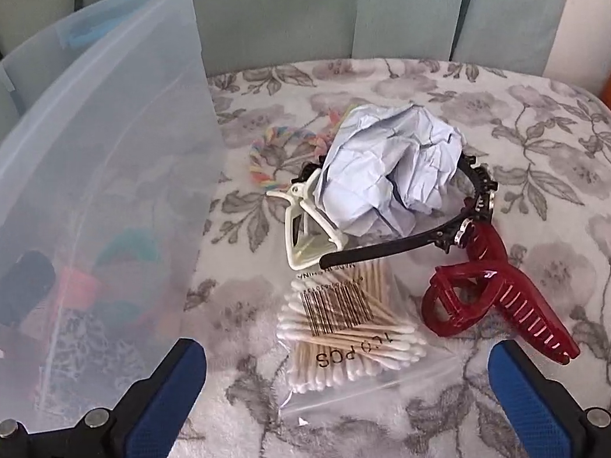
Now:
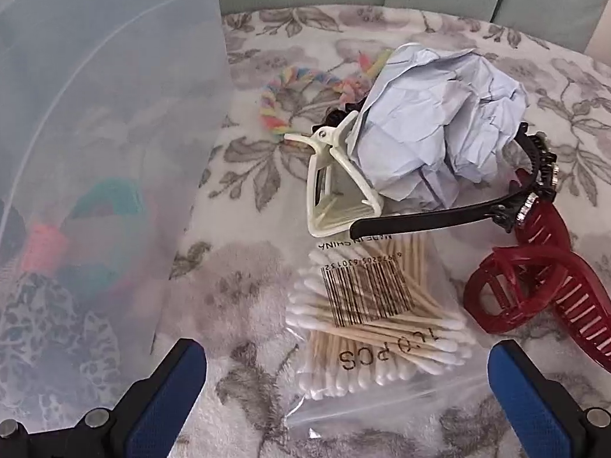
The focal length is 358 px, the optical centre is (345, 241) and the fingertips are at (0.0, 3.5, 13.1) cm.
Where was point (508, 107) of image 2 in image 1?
[445, 149]
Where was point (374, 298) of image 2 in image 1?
[342, 313]
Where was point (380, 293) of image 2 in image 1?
[346, 309]
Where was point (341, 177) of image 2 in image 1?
[313, 221]
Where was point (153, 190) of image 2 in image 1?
[165, 238]
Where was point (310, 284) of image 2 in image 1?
[292, 306]
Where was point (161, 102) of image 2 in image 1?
[163, 161]
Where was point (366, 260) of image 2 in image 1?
[334, 285]
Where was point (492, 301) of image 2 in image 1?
[443, 310]
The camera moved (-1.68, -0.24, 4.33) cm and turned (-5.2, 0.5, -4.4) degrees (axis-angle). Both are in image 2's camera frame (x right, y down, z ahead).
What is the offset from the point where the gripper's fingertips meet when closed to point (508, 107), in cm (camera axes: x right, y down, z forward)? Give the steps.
In image 1: (445, 149)
Lens distortion: too large to triangulate
Depth ≈ 15.1 cm
Right of the camera ≈ 7.9 cm
Down from the camera ≈ -6.5 cm
From the fingertips = (right, down, depth) - fingertips = (7.9, -6.5, 15.1) - (0.0, 3.5, 13.1) = (7.9, -10.0, 2.0) cm
Would the fingertips close on that exact spot? no
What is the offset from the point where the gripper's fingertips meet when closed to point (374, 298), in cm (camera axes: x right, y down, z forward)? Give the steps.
In image 1: (342, 313)
Lens distortion: small
With the camera's turn undone = (342, 313) rotated by (5.2, -0.5, 4.4) degrees = (335, 279)
Disparity in x = 335 - 374 = -39 px
Pixels from centre = 335 - 345 = -10 px
Depth = (focal length × move right - pixels from centre × move ahead) / disparity = (358 × (-1.68) - (-10) × 4.33) / (-39) = (-601.44 - (-43.3)) / (-39) = -558.14 / (-39) = 14.3 cm
Right of the camera = (x - centre x) × depth / focal length = (374 - 345) × 14.3 / 358 = 1.2 cm
Down from the camera = (y - centre y) × depth / focal length = (298 - 241) × 14.3 / 358 = 2.3 cm
From the fingertips = (right, down, depth) - fingertips = (1.2, 2.3, 14.3) - (0.0, 3.5, 13.1) = (1.2, -1.2, 1.2) cm
Would the fingertips close on that exact spot? maybe
